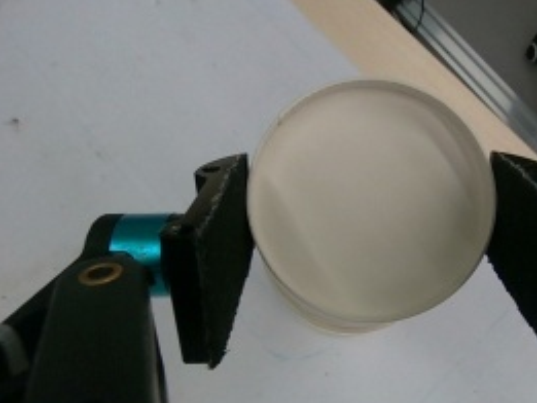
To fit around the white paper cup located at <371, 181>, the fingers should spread 55mm.
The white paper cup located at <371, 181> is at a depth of 103mm.
